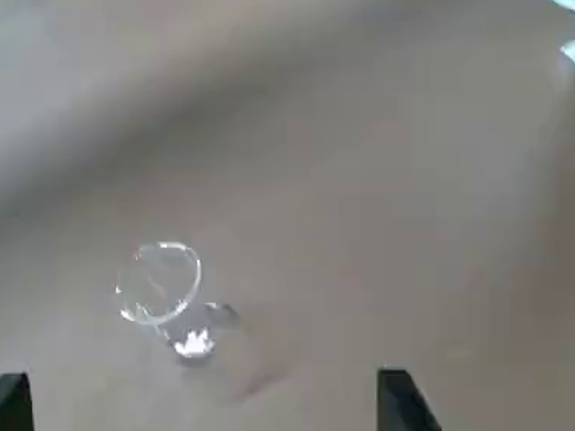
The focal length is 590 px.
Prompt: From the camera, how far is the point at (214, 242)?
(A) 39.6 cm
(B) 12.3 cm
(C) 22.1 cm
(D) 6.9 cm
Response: A

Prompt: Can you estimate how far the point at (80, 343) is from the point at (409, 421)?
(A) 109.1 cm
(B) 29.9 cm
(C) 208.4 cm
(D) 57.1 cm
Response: B

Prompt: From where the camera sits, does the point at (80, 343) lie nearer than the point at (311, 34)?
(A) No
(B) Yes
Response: B

